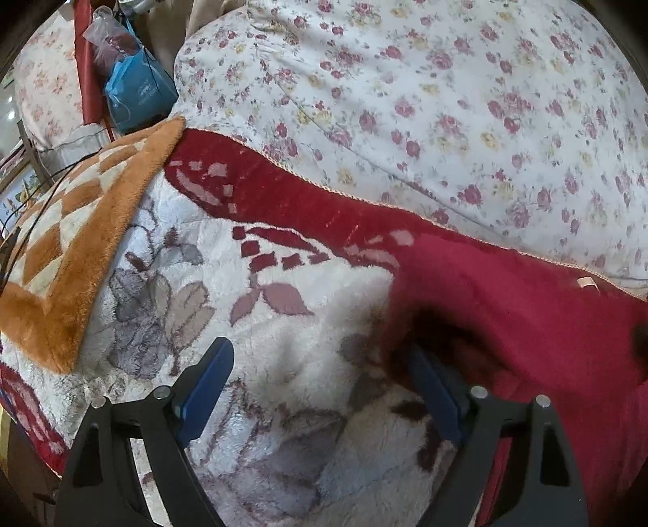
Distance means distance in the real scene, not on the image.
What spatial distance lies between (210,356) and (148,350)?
0.148m

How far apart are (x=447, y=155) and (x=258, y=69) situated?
335 mm

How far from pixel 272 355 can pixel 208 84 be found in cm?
52.2

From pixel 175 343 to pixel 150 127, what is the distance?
1.175 feet

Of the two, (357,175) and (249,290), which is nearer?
(249,290)

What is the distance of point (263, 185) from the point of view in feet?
1.006

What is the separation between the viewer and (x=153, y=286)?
208 millimetres

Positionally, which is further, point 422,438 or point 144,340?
point 144,340

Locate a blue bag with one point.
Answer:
(134, 93)

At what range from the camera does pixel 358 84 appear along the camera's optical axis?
276 mm

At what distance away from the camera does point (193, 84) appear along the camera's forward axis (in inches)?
14.98

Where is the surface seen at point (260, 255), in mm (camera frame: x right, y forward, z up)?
(-66, 266, 18)

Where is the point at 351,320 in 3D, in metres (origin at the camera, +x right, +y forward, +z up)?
(0.022, 0.176, -0.035)

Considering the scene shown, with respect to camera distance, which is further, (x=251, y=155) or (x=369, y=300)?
(x=251, y=155)

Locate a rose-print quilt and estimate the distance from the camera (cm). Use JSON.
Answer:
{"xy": [446, 101], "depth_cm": 24.0}

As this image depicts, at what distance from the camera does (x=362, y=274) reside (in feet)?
0.695

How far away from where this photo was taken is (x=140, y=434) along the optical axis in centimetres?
5.3

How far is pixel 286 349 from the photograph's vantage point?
0.175m

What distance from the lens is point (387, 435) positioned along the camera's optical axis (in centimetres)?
12.1

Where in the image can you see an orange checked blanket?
(69, 243)
